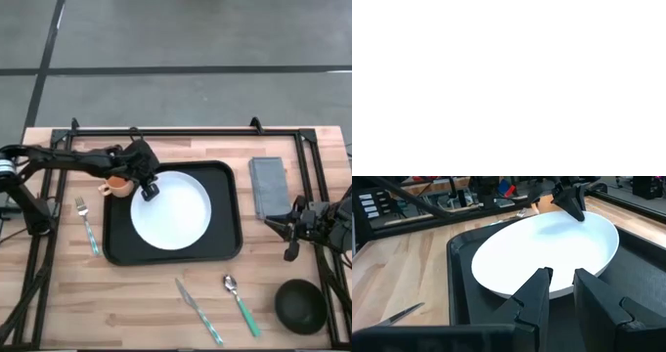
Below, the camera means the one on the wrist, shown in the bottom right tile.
<question>In the image from the wrist camera, what shift lines the gripper up on the tray at (658, 281)?
(A) 16 cm right; 12 cm up
(B) 16 cm right; 12 cm down
(C) 16 cm left; 12 cm up
(D) 16 cm left; 12 cm down</question>
<answer>B</answer>
<question>Measured only along the gripper's pointing direction, how far away from the fingertips is the tray at (658, 281)?
(A) 20 cm
(B) 14 cm
(C) 29 cm
(D) 10 cm</question>
<answer>A</answer>
